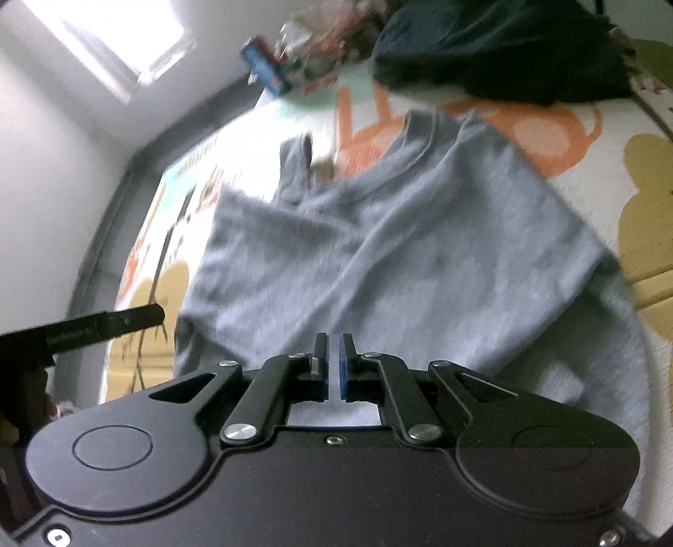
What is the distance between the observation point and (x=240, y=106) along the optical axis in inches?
54.40

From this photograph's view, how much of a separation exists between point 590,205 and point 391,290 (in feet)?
0.740

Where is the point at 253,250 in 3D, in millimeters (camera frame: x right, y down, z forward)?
(-95, -28, 386)

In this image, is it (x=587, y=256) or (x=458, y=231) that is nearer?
(x=587, y=256)

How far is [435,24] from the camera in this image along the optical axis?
35.7 centimetres

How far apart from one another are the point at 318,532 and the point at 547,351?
225mm

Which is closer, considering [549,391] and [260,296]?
[549,391]

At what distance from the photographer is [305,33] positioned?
22.67 inches

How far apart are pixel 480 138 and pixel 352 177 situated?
0.158 m

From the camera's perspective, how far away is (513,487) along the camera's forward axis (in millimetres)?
37

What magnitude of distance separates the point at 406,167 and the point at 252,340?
0.847 ft

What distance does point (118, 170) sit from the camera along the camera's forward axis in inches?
57.29

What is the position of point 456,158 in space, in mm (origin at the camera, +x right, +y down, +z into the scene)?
(129, -116, 292)

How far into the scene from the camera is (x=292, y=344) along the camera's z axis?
28.8cm

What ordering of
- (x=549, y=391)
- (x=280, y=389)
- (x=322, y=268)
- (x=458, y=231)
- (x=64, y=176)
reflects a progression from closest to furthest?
(x=280, y=389) < (x=549, y=391) < (x=458, y=231) < (x=322, y=268) < (x=64, y=176)

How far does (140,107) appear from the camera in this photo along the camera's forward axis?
1328mm

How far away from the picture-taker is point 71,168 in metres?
1.166

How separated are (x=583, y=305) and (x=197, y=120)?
1755 mm

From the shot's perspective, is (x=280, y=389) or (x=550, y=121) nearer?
(x=280, y=389)

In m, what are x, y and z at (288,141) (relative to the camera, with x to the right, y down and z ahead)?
(-0.060, -0.192, 0.436)

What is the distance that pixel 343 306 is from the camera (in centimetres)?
28.5

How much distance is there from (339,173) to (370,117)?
5.24 inches

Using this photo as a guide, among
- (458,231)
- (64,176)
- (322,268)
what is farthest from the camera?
(64,176)
